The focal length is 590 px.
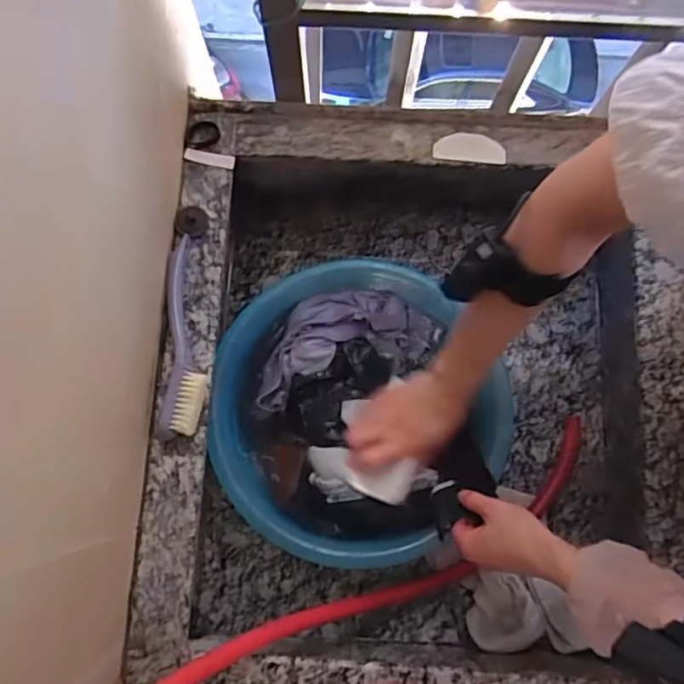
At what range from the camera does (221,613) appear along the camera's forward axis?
75.3cm

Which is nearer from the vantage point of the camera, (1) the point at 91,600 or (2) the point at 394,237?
(1) the point at 91,600

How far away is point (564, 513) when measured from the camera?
779 mm

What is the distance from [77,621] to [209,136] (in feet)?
1.730

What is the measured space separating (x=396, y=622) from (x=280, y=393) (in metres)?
0.328

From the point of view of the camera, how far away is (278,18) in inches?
23.04

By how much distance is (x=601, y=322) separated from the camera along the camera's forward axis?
823 millimetres

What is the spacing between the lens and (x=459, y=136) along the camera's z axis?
2.321ft

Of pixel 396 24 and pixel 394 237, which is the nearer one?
pixel 396 24

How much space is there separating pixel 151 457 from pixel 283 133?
40.3cm

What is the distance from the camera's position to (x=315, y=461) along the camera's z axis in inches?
27.36

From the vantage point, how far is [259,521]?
25.57 inches

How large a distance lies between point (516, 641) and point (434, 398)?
33.1cm

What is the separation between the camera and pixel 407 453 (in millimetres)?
657

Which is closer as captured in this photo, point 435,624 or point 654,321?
point 654,321

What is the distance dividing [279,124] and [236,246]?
20.4 centimetres

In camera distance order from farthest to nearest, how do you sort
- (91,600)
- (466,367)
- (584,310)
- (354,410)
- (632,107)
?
1. (584,310)
2. (354,410)
3. (466,367)
4. (91,600)
5. (632,107)

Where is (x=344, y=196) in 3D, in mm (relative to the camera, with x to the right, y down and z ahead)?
(5, -219, 894)

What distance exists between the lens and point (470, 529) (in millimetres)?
592

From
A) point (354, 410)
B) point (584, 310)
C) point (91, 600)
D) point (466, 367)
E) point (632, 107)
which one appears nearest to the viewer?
point (632, 107)

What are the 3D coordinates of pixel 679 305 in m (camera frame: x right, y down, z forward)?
(0.376, -0.040, 0.659)

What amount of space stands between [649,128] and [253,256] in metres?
0.590

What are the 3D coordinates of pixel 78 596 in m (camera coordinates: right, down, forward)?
(-0.238, 0.230, 0.534)
